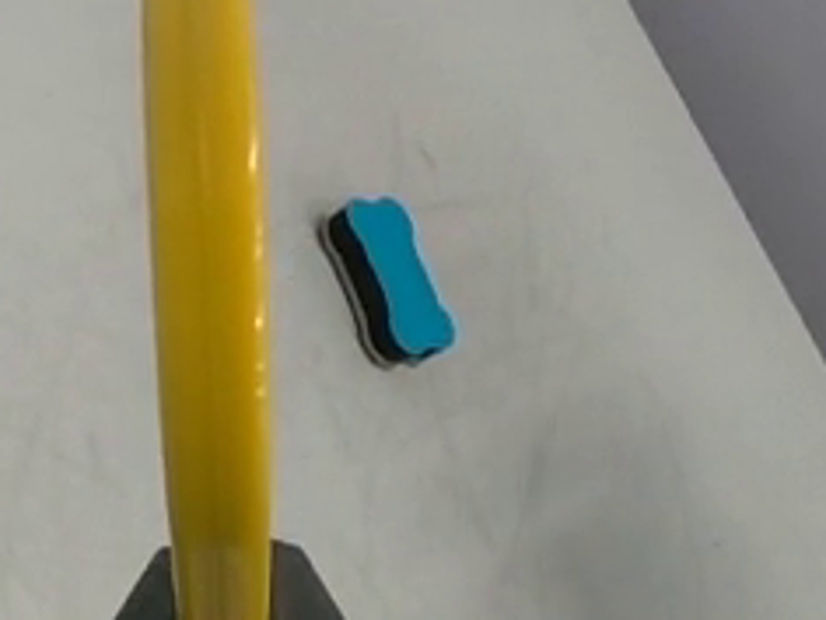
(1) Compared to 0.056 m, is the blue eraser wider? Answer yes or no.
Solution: no
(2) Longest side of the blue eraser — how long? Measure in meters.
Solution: 0.073 m
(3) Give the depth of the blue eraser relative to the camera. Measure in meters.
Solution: 0.577 m
